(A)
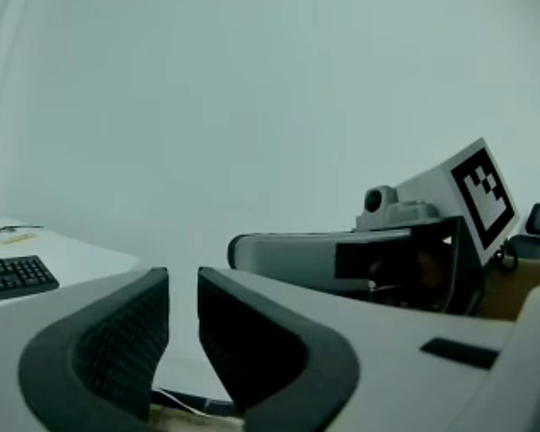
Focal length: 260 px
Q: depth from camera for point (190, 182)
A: about 0.847 meters
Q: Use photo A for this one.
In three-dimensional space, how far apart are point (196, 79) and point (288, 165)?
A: about 0.446 meters
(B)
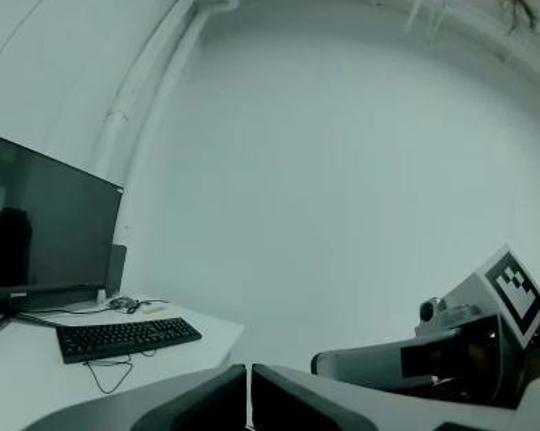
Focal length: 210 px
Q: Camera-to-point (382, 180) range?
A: about 1.012 meters
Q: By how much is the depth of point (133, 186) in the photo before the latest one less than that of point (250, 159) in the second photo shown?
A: 0.298 meters
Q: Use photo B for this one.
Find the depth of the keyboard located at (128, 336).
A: about 0.432 meters
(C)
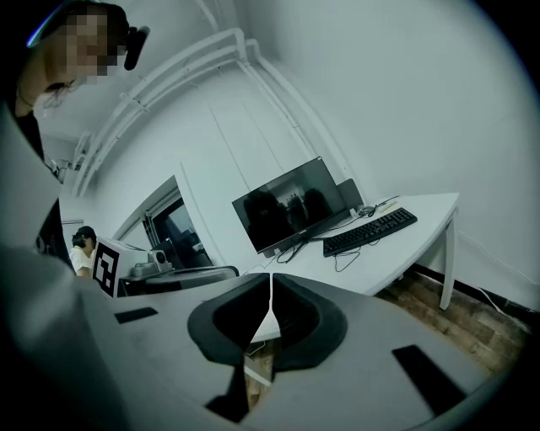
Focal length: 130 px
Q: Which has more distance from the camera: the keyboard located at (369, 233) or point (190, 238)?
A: point (190, 238)
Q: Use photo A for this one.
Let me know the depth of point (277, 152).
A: about 0.879 meters
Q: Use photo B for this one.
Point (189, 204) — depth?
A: about 1.099 meters
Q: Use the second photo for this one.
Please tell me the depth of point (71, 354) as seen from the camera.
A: about 0.268 meters
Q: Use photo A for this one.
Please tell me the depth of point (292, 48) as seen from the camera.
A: about 0.828 meters
